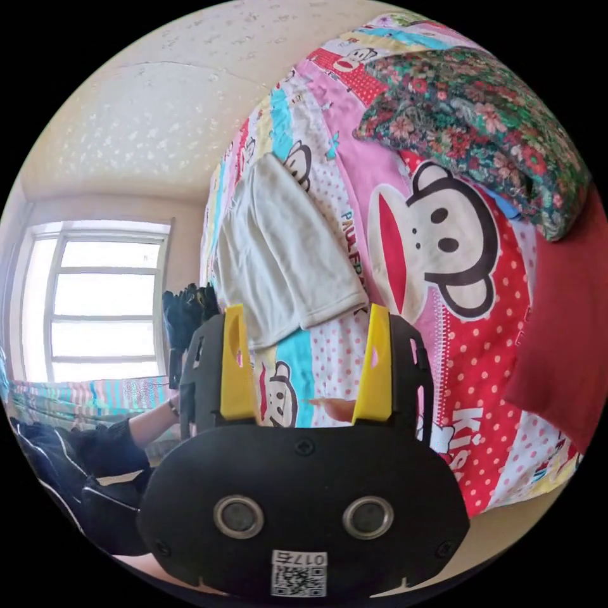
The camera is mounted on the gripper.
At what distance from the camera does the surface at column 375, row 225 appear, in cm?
23.3cm

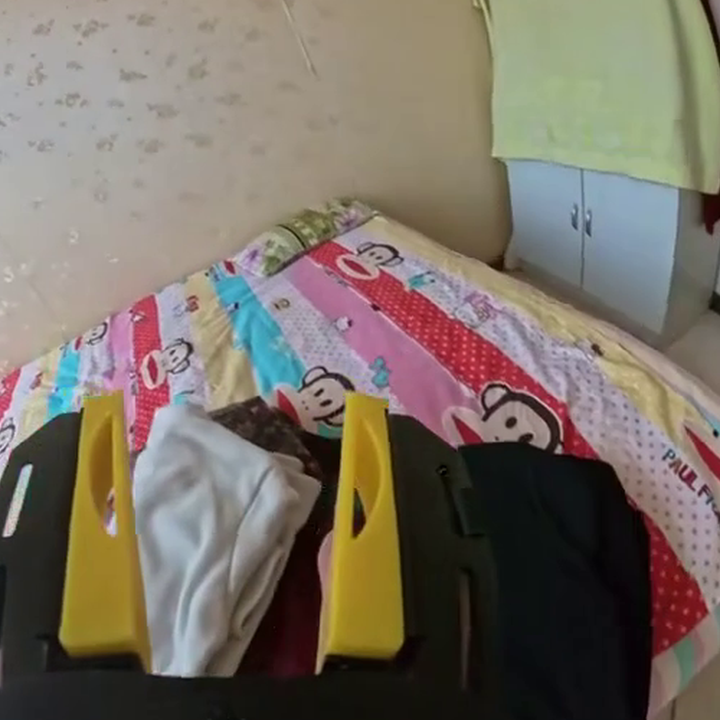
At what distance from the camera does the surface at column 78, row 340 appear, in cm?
135.2cm

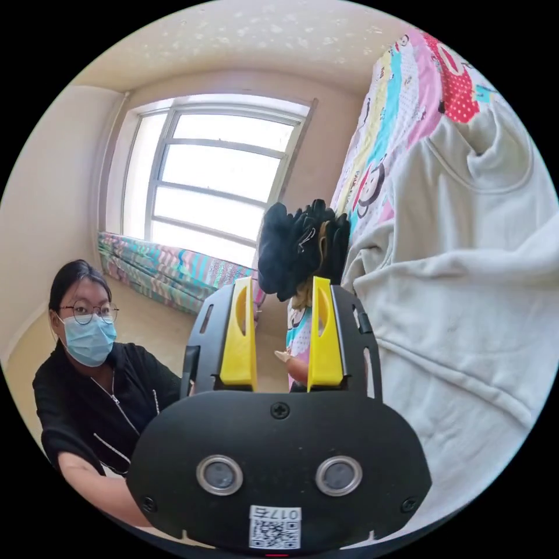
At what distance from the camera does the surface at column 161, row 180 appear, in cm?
129.2cm

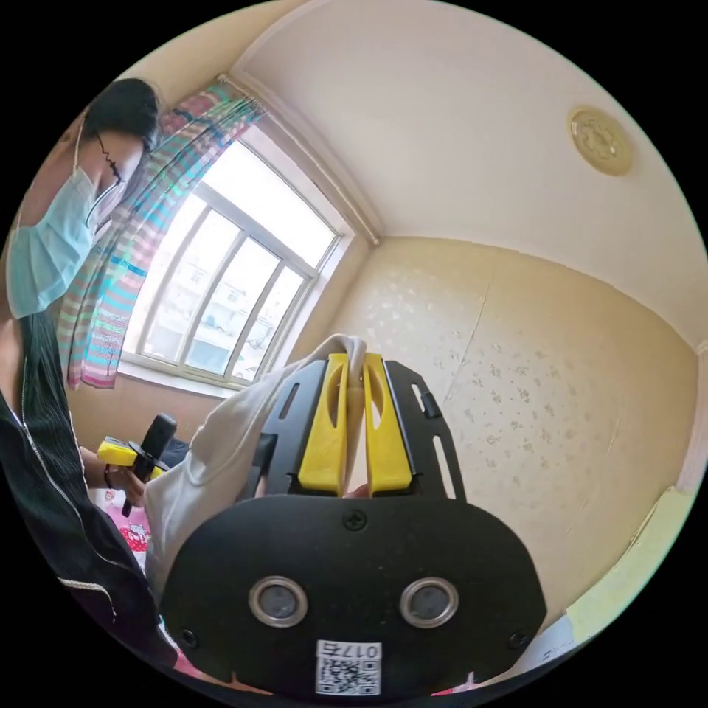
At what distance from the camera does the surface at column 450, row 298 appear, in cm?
162.1cm

